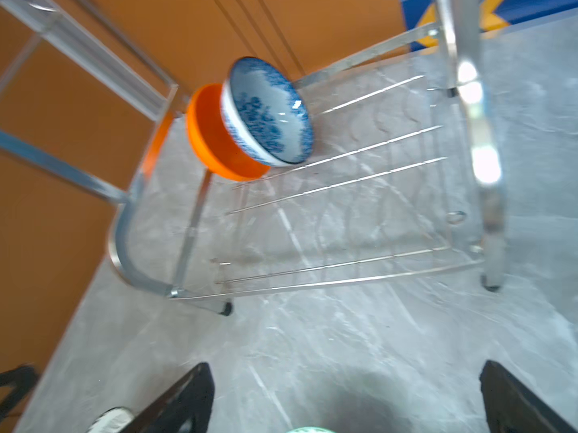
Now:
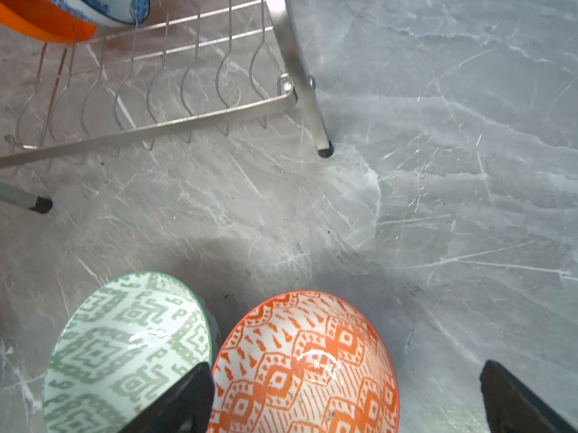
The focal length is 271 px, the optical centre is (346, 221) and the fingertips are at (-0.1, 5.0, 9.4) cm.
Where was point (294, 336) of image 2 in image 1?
out of view
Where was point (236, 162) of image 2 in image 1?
[389, 285]
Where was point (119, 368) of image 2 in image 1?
out of view
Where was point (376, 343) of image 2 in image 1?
out of view
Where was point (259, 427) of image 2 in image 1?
out of view
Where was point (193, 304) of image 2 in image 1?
out of view
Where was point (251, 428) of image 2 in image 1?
out of view
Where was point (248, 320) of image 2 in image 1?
out of view
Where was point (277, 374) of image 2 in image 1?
out of view
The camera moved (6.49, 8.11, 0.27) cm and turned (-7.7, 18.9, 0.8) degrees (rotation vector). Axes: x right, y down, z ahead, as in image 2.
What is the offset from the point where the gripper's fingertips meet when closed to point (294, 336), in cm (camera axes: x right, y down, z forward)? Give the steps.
In image 1: out of view, so can't triangulate
Estimated depth ≈ 20.9 cm
Right of the camera ≈ -4.0 cm
Down from the camera ≈ 8.3 cm
Offset = (right, down, depth) - fingertips = (-4.0, 8.3, 20.9) - (-0.1, 5.0, 9.4) = (-3.9, 3.3, 11.5) cm
Between the fingers? no
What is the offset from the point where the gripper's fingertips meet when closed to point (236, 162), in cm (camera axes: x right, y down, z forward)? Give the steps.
In image 1: (389, 285)
Lens distortion: small, but non-square pixels can throw off triangulation
Estimated depth ≈ 28.0 cm
Right of the camera ≈ -11.3 cm
Down from the camera ≈ -5.7 cm
Offset = (right, down, depth) - fingertips = (-11.3, -5.7, 28.0) - (-0.1, 5.0, 9.4) = (-11.2, -10.7, 18.6) cm
Between the fingers? no
